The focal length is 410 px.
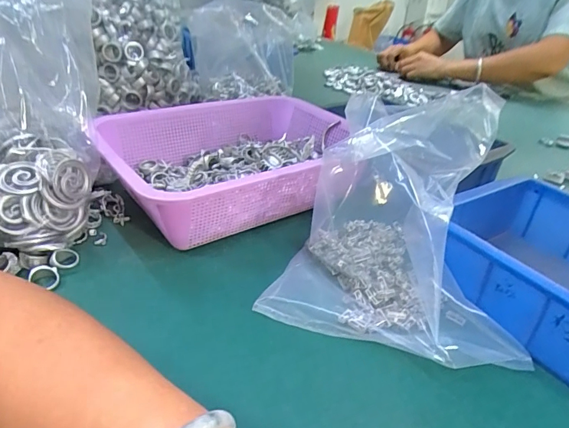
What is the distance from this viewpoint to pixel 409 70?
1071 millimetres

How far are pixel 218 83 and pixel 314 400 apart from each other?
0.506 m

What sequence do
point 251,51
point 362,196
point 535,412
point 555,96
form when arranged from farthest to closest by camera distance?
1. point 555,96
2. point 251,51
3. point 362,196
4. point 535,412

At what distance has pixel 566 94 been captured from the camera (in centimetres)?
105.8

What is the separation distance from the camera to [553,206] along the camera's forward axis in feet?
1.435

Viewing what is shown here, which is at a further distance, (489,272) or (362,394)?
(489,272)

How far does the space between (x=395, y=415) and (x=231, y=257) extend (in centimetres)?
20.3

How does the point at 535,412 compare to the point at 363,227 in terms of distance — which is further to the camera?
the point at 363,227

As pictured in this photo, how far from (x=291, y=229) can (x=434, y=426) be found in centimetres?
24.0

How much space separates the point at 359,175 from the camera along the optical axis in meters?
0.468

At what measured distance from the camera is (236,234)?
43.8cm

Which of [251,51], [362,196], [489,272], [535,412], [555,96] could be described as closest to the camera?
[535,412]

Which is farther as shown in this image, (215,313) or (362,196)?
(362,196)

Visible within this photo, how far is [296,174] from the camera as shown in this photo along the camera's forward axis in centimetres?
41.1

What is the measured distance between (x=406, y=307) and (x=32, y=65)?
38.1cm

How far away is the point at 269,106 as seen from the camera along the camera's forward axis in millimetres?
601

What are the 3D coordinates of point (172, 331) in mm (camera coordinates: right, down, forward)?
(-88, 92, 323)

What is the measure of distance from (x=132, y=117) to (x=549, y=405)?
19.23 inches

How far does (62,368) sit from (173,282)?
16.4 centimetres

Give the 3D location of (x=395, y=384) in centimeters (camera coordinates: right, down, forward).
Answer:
(8.0, 12.2, 29.7)

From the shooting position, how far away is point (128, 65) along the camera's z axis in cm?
55.2

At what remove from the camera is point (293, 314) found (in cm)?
34.1

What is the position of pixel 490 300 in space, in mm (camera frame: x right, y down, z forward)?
(172, 72, 346)
